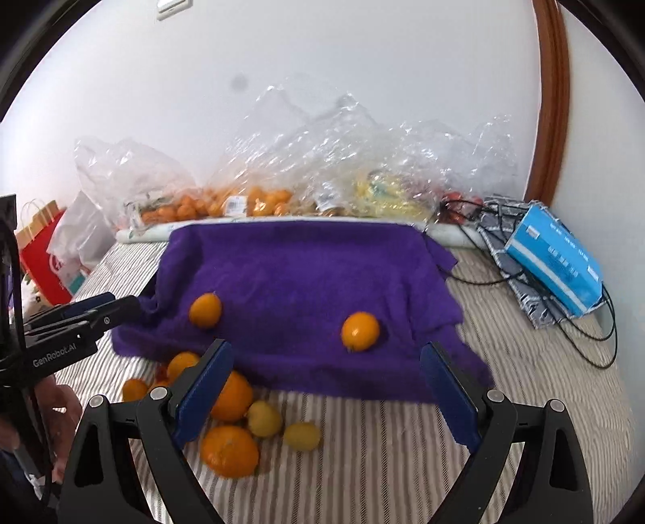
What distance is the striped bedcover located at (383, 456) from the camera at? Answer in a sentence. I'd say 5.7 inches.
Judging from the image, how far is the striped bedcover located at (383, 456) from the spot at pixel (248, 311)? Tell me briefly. Around 7.5 inches, point to point.
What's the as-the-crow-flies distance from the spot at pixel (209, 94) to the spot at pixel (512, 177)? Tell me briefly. About 26.2 inches.
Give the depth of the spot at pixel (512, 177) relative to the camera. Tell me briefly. Approximately 16.6 inches.
